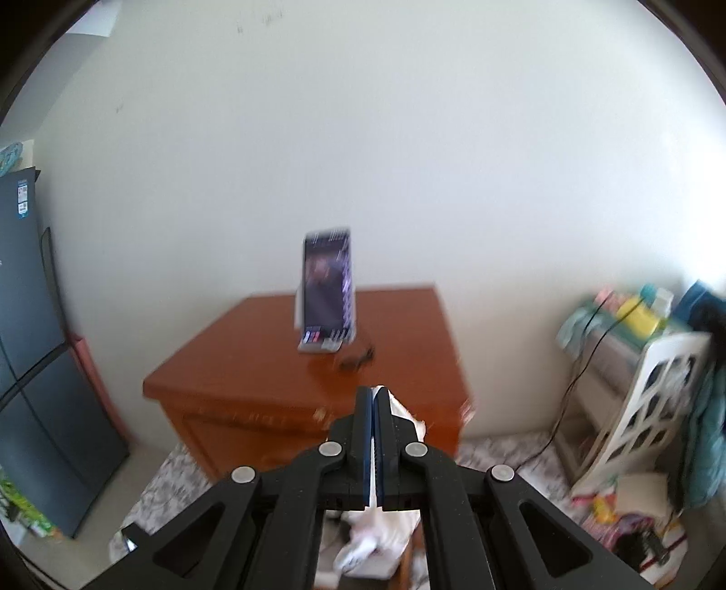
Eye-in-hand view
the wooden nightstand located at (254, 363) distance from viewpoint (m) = 0.381
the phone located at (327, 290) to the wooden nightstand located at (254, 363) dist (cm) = 15.3
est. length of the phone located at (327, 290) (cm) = 18.3
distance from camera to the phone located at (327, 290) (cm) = 40.4
